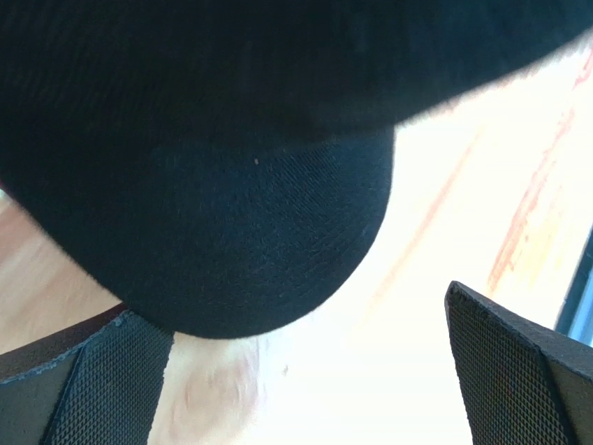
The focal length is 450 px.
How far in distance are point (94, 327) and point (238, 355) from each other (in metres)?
0.10

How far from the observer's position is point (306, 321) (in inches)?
8.44

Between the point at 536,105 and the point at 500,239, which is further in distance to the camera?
the point at 536,105

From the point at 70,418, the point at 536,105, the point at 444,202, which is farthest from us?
the point at 536,105

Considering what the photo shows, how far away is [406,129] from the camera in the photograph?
26.9 centimetres

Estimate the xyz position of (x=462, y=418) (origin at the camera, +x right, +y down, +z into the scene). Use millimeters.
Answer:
(93, 109, 245)

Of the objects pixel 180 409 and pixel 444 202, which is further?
pixel 444 202

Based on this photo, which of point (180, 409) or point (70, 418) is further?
point (180, 409)

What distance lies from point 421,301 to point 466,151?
0.11 metres

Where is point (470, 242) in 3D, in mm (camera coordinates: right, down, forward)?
(107, 13, 275)

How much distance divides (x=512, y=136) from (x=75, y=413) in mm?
316

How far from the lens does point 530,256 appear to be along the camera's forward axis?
29.9cm

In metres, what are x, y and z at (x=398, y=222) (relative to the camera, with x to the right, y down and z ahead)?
(0.057, 0.000, 0.252)

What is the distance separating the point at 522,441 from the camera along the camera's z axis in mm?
92

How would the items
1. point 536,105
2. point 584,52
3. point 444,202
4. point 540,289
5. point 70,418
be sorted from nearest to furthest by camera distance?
point 70,418 → point 444,202 → point 540,289 → point 536,105 → point 584,52

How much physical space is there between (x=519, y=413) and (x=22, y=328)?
0.16 metres

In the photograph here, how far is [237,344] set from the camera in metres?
0.20

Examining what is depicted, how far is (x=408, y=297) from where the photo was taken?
0.24 metres

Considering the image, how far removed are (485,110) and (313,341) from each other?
0.20m

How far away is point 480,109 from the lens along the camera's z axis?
0.30 metres

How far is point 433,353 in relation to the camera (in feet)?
0.80

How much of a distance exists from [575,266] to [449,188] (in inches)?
5.07

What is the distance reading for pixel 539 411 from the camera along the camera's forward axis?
0.09 meters
